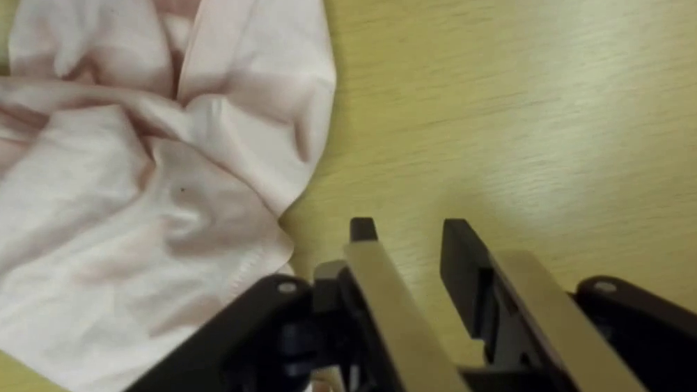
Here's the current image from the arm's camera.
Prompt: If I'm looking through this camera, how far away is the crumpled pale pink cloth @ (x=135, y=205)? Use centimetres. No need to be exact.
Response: Maybe 23 cm.

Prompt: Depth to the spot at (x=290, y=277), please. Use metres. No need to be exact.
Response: 0.12 m.

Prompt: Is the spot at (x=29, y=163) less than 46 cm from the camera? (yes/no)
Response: yes

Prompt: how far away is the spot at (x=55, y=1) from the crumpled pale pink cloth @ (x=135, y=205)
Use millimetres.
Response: Somewhere around 97 mm.

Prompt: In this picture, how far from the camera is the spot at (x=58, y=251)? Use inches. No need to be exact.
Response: It's roughly 9 in from the lens.

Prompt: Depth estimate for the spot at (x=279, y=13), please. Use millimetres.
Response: The camera is 222 mm from the spot at (x=279, y=13).

